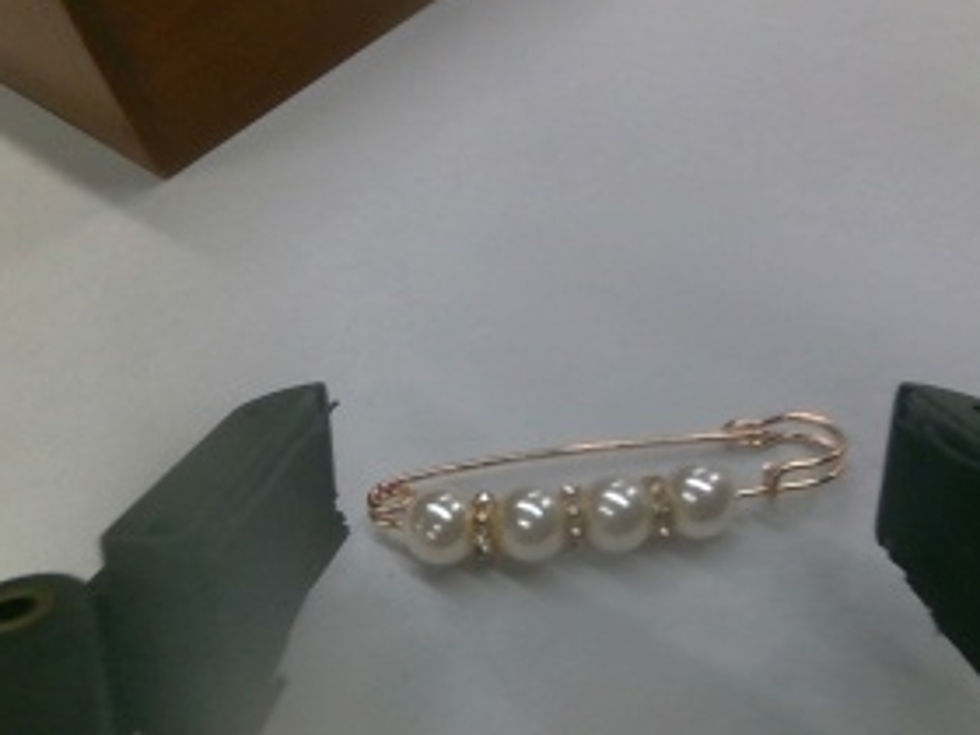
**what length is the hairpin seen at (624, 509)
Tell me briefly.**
7.6 cm or so.

